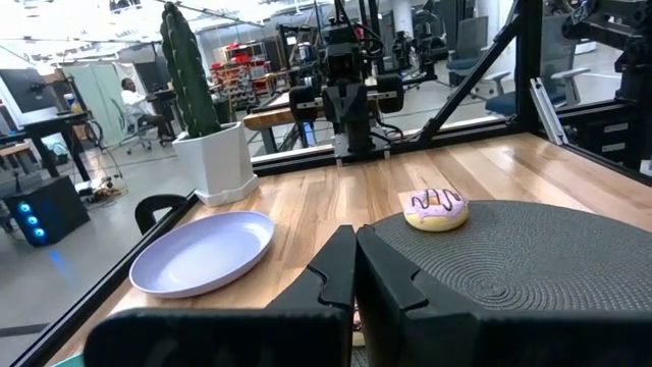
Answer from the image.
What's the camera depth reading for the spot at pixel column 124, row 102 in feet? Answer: 13
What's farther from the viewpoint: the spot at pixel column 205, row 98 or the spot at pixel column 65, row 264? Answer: spot at pixel column 65, row 264
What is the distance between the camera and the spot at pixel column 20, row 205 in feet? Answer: 8
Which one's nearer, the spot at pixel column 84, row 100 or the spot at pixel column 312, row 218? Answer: spot at pixel column 312, row 218
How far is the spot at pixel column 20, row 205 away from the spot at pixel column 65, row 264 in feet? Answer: 2
